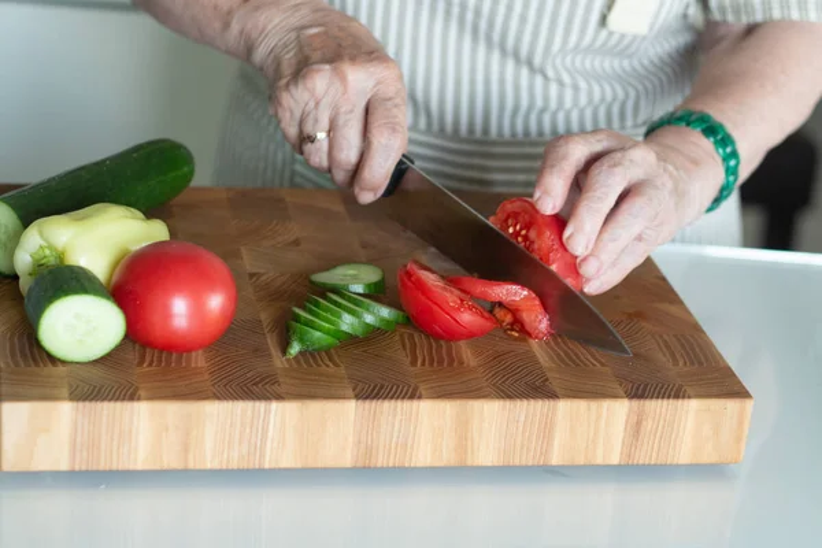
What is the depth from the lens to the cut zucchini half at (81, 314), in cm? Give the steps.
Edges: (26, 314), (123, 314)
Real span across the view ≈ 5.2 cm
Span in the image = 123 - 26 = 97 px
Focal length ≈ 2410 px
Depth = focal length · real span / span in the image = 2410 · 5.2 / 97 = 129.2 cm
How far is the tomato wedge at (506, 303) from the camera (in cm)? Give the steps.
Edges: (447, 278), (550, 323)
Real span across the view ≈ 6.5 cm
Span in the image = √((550 - 447)² + (323 - 278)²) = 112 px
Depth = focal length · real span / span in the image = 2410 · 6.5 / 112 = 139.9 cm
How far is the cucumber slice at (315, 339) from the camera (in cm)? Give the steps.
Edges: (287, 343), (339, 343)
Real span across the view ≈ 2.9 cm
Span in the image = 339 - 287 = 52 px
Depth = focal length · real span / span in the image = 2410 · 2.9 / 52 = 134.4 cm
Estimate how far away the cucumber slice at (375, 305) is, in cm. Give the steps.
Edges: (335, 291), (408, 321)
Real span across the view ≈ 4.5 cm
Span in the image = √((408 - 335)² + (321 - 291)²) = 79 px
Depth = focal length · real span / span in the image = 2410 · 4.5 / 79 = 137.3 cm
